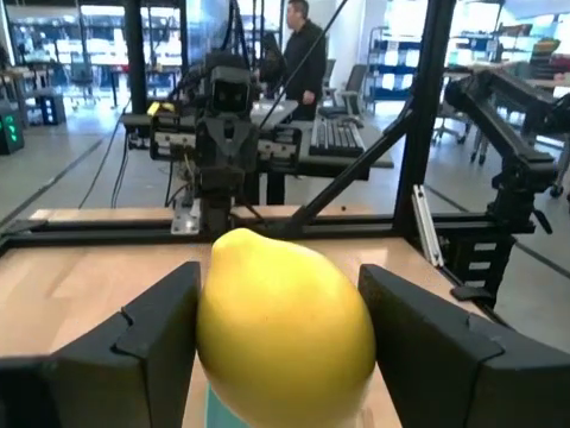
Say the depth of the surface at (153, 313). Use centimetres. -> 7.3 centimetres
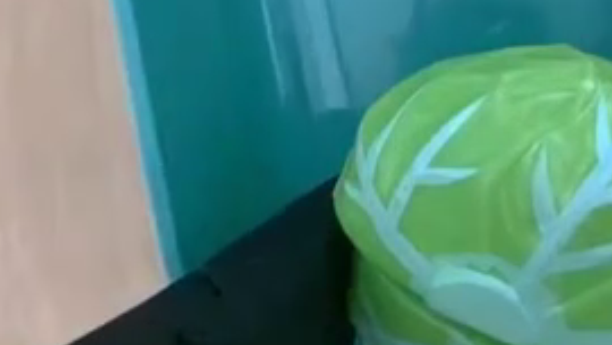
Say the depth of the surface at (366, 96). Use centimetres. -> 13.0 centimetres
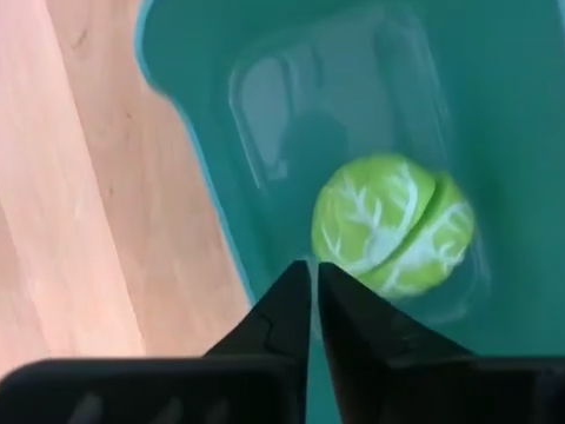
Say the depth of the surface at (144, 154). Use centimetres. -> 16.2 centimetres
